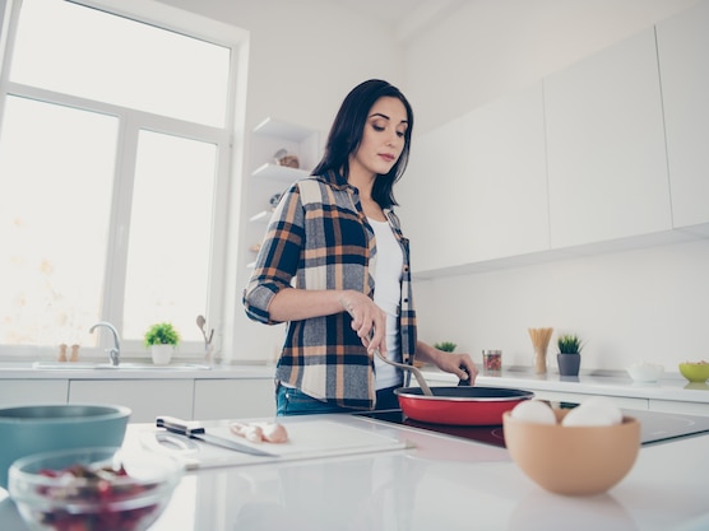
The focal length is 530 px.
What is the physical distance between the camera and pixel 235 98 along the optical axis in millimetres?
3530

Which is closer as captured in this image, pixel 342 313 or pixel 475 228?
pixel 342 313

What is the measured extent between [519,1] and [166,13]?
2.12m

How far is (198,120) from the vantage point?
3.41 m

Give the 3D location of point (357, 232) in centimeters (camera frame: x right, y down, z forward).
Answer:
(1, -8, 128)

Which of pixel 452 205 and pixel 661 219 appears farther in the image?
pixel 452 205

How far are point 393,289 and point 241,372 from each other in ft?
4.65

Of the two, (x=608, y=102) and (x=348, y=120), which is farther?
(x=608, y=102)

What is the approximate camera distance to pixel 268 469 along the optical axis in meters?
0.59

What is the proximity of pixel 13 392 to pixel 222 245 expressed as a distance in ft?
4.97

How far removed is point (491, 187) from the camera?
2690 mm

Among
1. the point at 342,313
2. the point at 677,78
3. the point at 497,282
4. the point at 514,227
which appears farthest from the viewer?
the point at 497,282

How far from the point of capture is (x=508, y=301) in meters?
2.98

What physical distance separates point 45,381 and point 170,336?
2.92ft

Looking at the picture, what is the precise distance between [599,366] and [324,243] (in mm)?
1792

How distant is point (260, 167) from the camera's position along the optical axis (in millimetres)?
3282

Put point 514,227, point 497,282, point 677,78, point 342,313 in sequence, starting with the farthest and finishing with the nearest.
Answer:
point 497,282
point 514,227
point 677,78
point 342,313

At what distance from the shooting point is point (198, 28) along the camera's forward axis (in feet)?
11.1

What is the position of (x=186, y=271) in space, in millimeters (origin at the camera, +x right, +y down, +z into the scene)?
(-1015, 39, 3252)

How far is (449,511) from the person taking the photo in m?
0.45

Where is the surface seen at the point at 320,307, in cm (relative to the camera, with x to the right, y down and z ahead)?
(-7, 8, 105)

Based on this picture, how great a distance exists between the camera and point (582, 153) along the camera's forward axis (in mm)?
2265

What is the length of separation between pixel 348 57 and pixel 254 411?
255 cm
